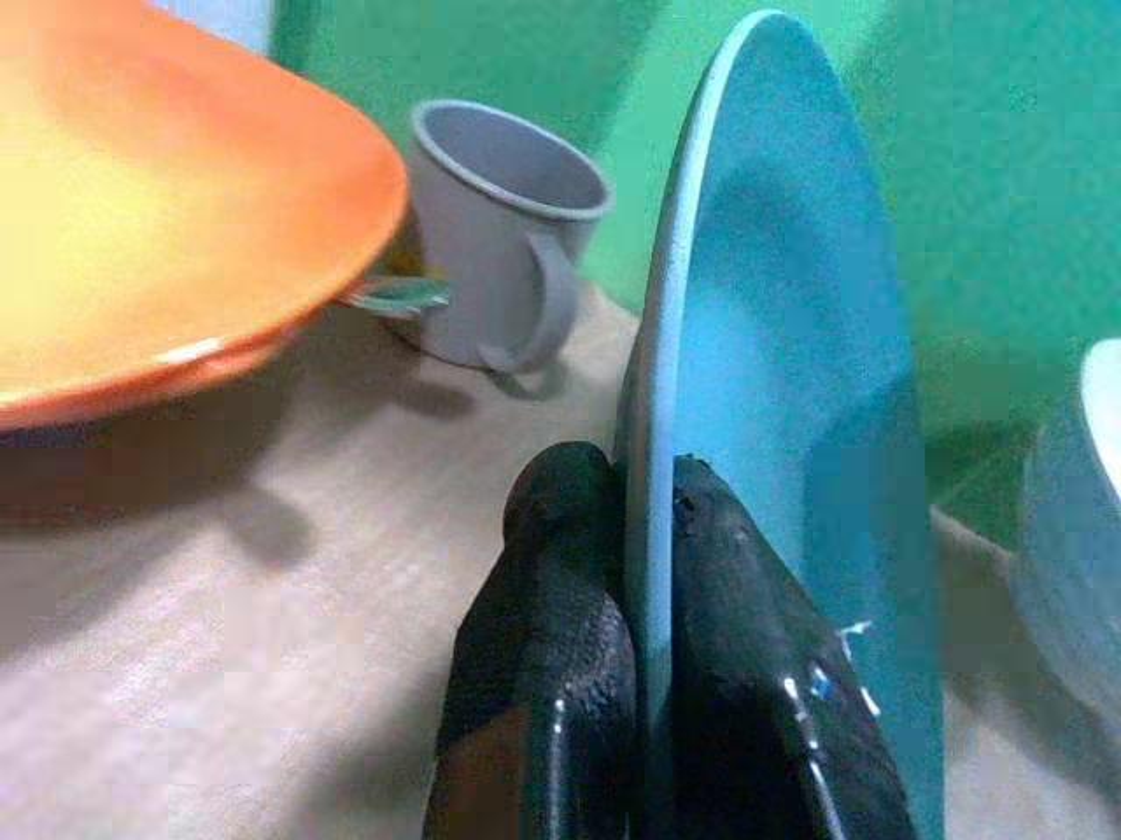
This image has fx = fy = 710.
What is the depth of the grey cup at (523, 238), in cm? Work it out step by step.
True size ≈ 6.4 cm
Endpoints: (413, 233), (586, 242)
Apparent size = √((586 − 413)² + (242 − 233)²) = 173 px
Distance = focal length × true size ÷ apparent size = 710 × 6.4 ÷ 173 = 26.3 cm
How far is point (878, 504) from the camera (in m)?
0.221
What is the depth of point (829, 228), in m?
0.186
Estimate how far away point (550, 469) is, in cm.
8.0
